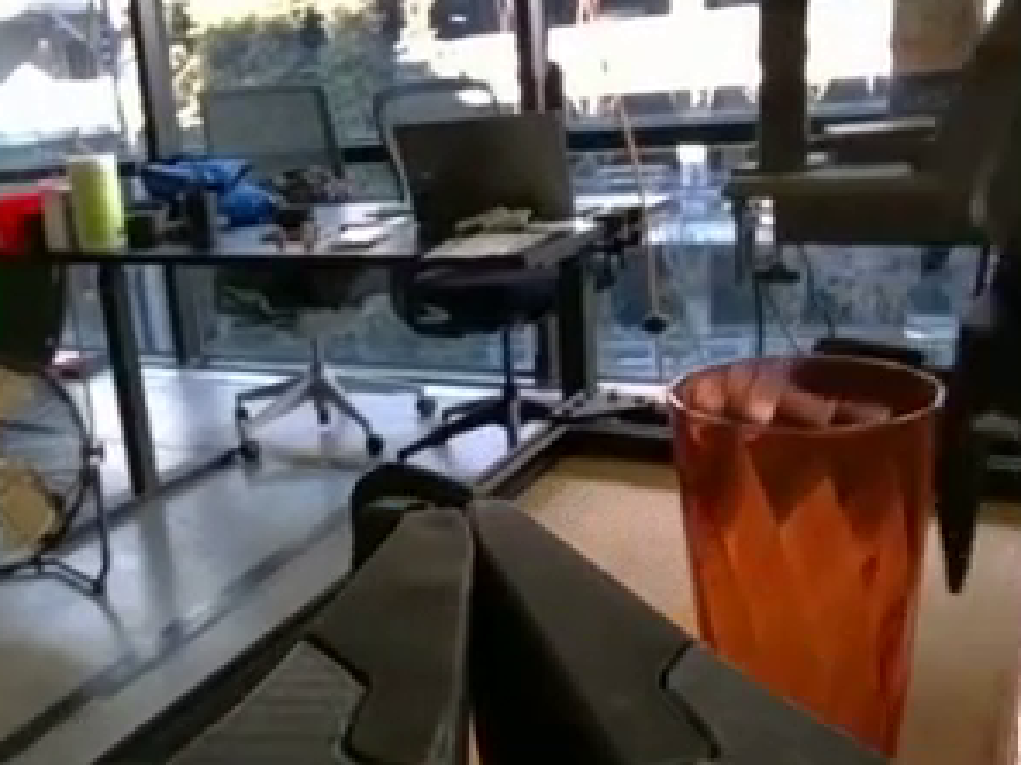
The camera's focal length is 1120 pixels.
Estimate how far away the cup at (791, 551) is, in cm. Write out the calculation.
Physical size ≈ 8.1 cm
Endpoints: (685, 544), (922, 560)
Size in pixels = sqrt((922 - 685)^2 + (560 - 544)^2) = 238 px
Depth = focal length * physical size / size in pixels = 1120 * 8.1 / 238 = 38.1 cm
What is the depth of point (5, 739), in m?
2.42
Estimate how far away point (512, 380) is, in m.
3.48
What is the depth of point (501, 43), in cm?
374.7
